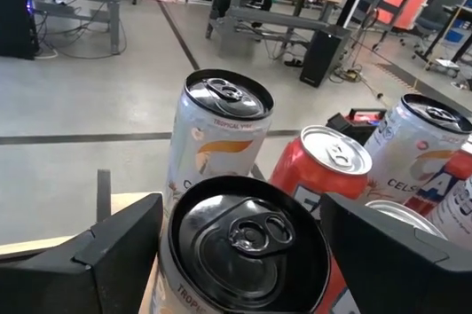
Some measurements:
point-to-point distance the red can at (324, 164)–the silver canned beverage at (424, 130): 0.084 m
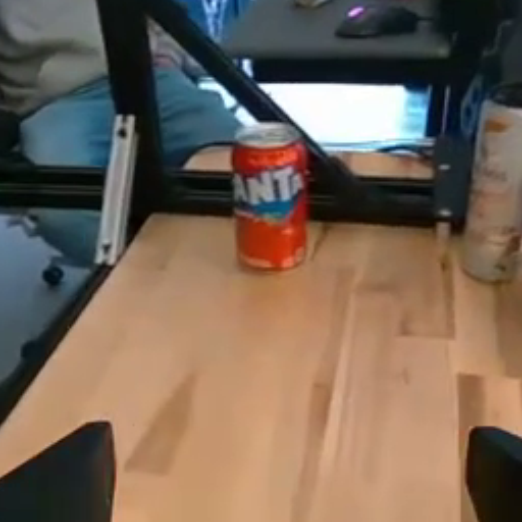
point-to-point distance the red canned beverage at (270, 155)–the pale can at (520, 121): 0.193 m
